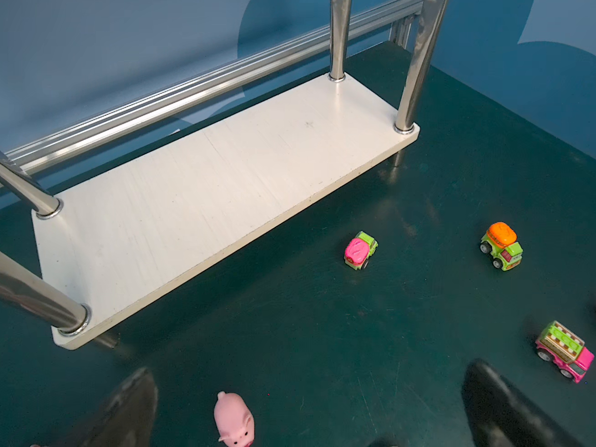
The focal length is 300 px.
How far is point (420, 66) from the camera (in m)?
0.37
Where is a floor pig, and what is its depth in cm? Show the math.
Pixel: (234, 418)
Edge pixels: (214, 419), (253, 419)
Apparent span = 253 − 214 = 39 px
Real span ≈ 3.6 cm
Depth = focal length × real span ÷ apparent span = 300 × 3.6 ÷ 39 = 27.7 cm
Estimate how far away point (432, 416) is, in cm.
30.6
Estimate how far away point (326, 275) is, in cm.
39.2
